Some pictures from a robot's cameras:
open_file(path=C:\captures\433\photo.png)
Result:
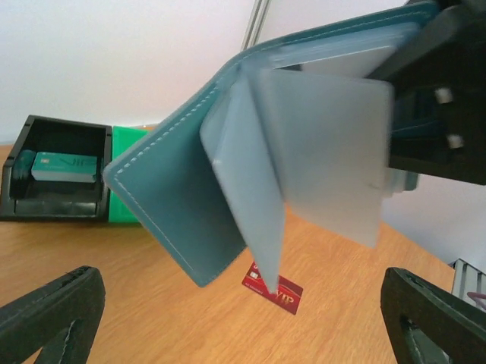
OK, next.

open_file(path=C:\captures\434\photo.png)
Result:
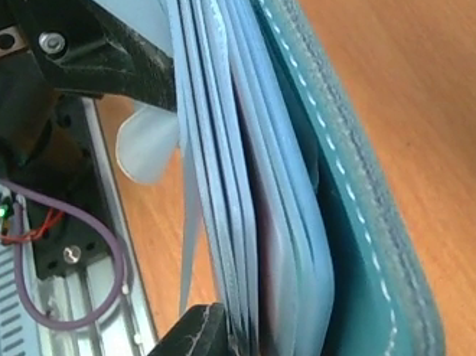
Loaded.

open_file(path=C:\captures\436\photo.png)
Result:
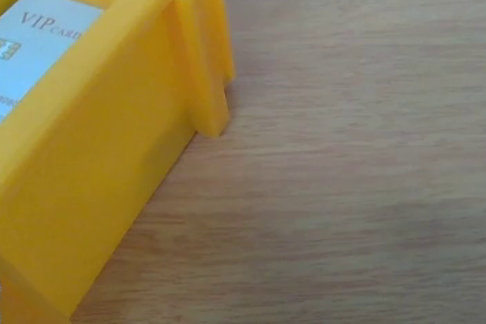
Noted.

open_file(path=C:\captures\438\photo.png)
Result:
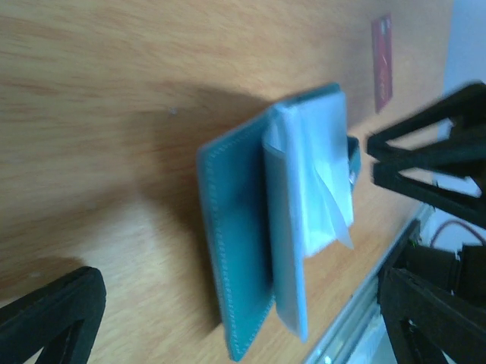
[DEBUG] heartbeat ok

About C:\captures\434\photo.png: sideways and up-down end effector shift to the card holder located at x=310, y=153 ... Right by 0.2 centimeters and up by 3.3 centimeters
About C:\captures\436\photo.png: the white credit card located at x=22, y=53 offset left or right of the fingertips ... Left by 8.4 centimeters
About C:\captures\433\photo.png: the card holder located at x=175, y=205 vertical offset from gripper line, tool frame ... Up by 0.7 centimeters
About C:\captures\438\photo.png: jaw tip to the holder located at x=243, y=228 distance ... 3.3 centimeters
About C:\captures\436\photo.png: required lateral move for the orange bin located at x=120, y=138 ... Left
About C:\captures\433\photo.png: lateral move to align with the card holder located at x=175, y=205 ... Left by 2.9 centimeters
